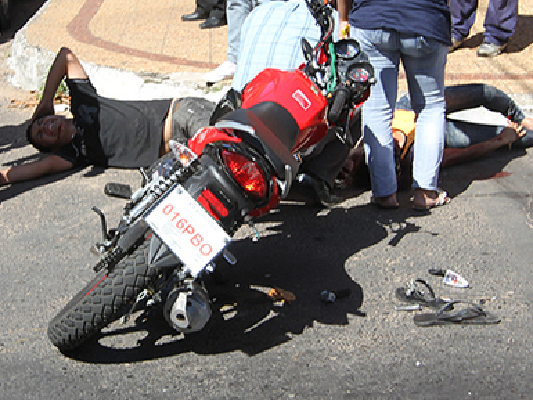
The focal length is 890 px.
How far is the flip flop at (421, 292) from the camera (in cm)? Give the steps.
Edge pixels: (398, 299), (447, 300)
True size ≈ 21.4 cm
Size in pixels = √((447 - 398)² + (300 - 299)²) = 49 px
Distance = focal length · true size / size in pixels = 890 · 21.4 / 49 = 388.7 cm
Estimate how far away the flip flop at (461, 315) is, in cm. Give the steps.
Edge pixels: (413, 320), (499, 318)
True size ≈ 35.4 cm
Size in pixels = √((499 - 413)² + (320 - 318)²) = 86 px
Distance = focal length · true size / size in pixels = 890 · 35.4 / 86 = 366.3 cm
